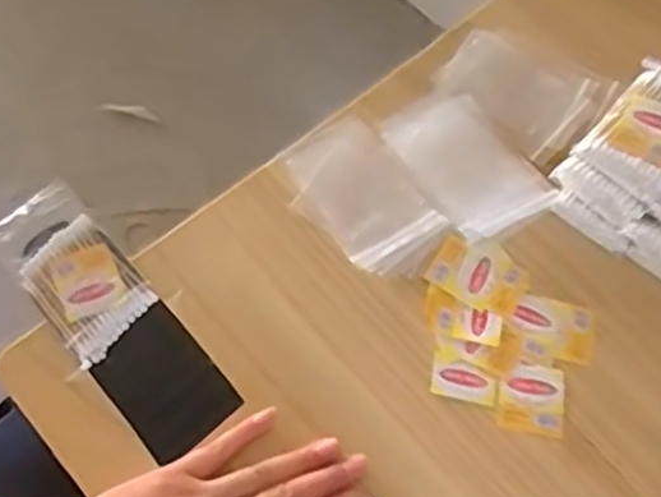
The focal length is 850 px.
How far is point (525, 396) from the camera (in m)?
0.514
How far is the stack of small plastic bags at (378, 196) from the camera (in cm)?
56.5
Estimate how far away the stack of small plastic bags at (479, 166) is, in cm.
58.1
